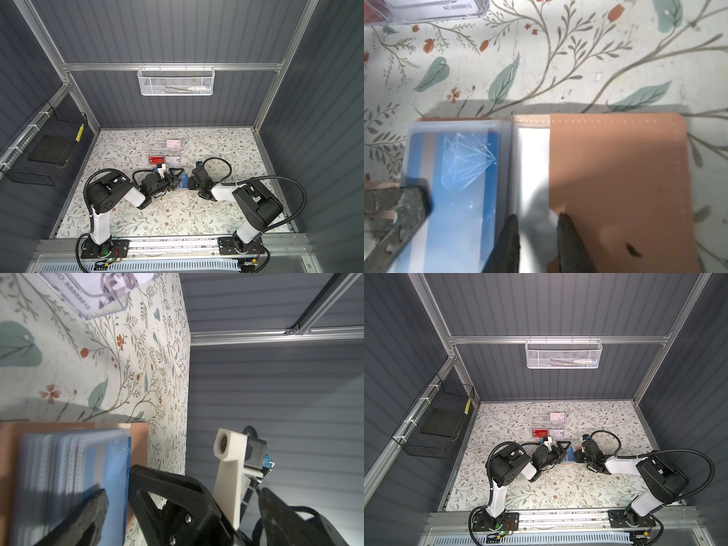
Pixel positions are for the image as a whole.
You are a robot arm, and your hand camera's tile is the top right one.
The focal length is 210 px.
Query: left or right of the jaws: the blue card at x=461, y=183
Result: left
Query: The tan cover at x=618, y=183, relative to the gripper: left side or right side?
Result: right
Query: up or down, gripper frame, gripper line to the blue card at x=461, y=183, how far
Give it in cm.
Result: up: 1.0 cm
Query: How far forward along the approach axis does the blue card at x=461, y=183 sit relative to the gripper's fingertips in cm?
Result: 1.5 cm
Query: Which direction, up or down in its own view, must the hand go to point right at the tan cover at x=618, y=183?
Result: up
